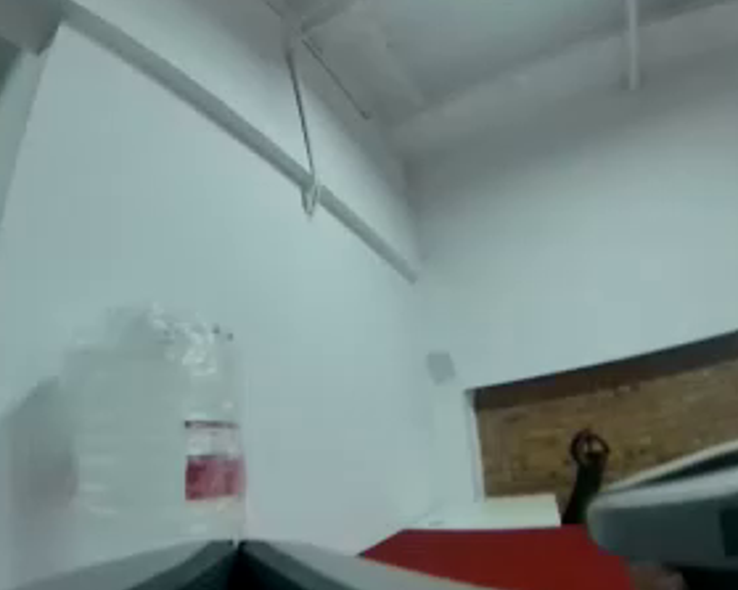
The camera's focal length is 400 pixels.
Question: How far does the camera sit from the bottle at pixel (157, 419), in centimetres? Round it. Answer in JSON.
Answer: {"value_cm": 40}

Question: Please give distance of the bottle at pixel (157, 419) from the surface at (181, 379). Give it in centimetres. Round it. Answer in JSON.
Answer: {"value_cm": 6}

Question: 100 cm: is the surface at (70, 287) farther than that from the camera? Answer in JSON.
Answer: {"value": false}

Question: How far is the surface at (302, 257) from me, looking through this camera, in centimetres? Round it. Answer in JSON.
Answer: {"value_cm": 140}

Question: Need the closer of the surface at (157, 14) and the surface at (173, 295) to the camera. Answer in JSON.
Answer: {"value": "surface at (173, 295)"}

